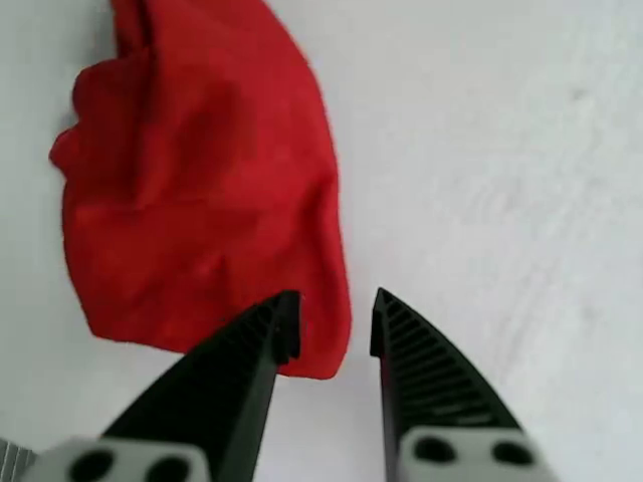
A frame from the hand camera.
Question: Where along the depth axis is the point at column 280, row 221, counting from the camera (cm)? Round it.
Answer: About 23 centimetres from the camera.

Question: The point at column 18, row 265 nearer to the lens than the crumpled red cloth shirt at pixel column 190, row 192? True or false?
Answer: False

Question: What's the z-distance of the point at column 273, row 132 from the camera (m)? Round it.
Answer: Roughly 0.21 metres.

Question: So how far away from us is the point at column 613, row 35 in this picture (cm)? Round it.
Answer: Approximately 21 centimetres.

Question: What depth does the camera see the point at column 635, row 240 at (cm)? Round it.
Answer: Depth: 23 centimetres.

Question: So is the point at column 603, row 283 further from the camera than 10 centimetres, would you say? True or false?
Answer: True

